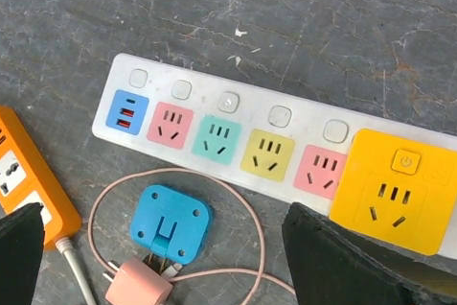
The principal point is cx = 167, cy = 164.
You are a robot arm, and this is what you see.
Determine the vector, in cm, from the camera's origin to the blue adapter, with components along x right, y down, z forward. 0.3, 5.0, 35.3
